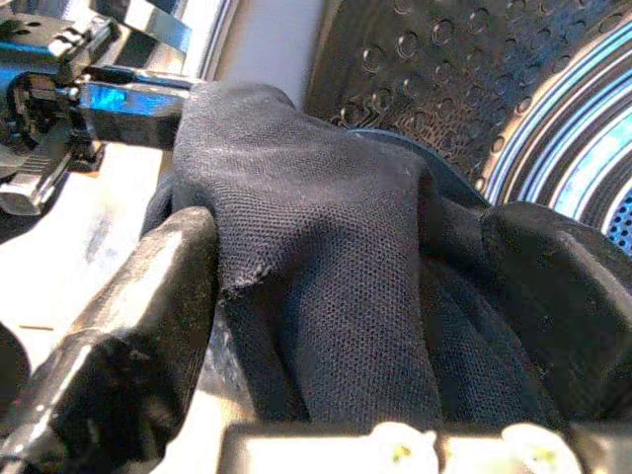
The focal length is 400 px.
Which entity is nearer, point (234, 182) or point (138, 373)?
point (138, 373)

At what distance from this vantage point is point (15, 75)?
139 millimetres

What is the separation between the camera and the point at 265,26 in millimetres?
243

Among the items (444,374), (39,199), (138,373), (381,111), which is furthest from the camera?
(381,111)

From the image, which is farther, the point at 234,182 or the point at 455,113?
the point at 455,113

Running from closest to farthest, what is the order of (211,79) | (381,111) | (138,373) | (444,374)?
(138,373)
(444,374)
(211,79)
(381,111)

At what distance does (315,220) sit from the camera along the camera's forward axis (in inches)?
3.12

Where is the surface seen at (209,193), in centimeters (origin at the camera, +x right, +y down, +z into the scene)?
(-2.4, -0.9, 8.9)

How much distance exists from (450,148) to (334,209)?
1.495 feet

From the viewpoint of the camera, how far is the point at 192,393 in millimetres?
72

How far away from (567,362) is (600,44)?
0.523 metres

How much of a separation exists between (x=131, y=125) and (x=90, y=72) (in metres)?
0.024

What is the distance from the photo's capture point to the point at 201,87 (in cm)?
13.3

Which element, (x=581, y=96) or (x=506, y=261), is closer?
(x=506, y=261)

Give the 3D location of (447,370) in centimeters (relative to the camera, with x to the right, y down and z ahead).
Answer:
(2.8, 2.9, 8.4)

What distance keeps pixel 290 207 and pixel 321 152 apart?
2.5 cm

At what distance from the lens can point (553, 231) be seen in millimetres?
78

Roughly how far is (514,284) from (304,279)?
51 millimetres

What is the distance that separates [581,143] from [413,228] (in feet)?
1.715

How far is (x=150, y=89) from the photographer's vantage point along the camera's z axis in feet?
0.513

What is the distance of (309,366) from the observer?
7.6 cm

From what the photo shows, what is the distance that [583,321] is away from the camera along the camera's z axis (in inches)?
2.74

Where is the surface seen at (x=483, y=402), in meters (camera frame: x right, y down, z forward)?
(0.035, 0.035, 0.082)
